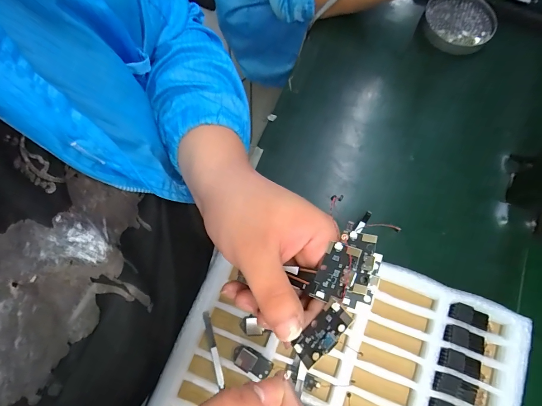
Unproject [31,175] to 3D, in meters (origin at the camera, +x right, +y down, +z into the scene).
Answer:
(-0.136, -0.016, 0.180)

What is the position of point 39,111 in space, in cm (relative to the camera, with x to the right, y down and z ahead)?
(-12.4, -4.9, 16.9)

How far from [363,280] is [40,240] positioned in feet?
0.66

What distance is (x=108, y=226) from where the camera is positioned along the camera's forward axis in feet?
0.79

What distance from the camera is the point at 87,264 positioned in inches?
8.92

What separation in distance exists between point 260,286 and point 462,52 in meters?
0.56

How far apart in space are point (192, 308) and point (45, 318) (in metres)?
0.14

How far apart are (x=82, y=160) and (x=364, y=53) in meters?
0.51

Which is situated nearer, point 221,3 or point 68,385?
point 68,385

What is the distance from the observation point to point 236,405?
0.480 ft

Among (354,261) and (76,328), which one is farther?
(76,328)

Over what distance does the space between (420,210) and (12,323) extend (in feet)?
1.49

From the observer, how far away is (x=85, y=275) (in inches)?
9.11

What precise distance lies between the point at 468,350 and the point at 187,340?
0.29 metres

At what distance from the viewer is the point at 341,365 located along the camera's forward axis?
12.92 inches

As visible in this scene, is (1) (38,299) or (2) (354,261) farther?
(1) (38,299)

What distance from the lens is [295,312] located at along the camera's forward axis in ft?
0.58

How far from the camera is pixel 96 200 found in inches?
8.83

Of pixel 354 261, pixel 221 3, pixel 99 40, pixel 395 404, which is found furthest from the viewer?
pixel 221 3

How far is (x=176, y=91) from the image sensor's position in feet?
0.90

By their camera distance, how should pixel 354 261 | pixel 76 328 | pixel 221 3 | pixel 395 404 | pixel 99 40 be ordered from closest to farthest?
pixel 354 261 < pixel 99 40 < pixel 76 328 < pixel 395 404 < pixel 221 3

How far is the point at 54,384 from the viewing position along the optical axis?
0.23 meters

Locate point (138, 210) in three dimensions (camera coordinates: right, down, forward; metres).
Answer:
(-0.110, 0.006, 0.262)
